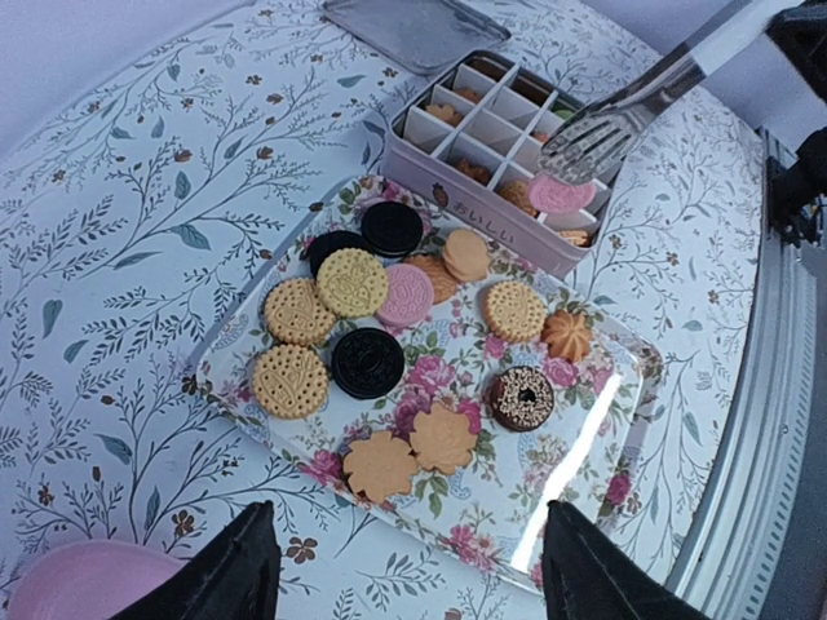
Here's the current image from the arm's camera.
In the pointing direction, the distance still to close between the jaws and the pink plate at (87, 580) is 3 cm.
The side offset from the fingertips to the pink plate at (87, 580) works out to 20 cm to the left.
Compared with the jaws, the flowered rectangular tray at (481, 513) is off to the right.
In the end effector's own frame, reaching the pink divided box at (518, 106) takes a move of 10 cm to the right, 9 cm up and 35 cm forward.
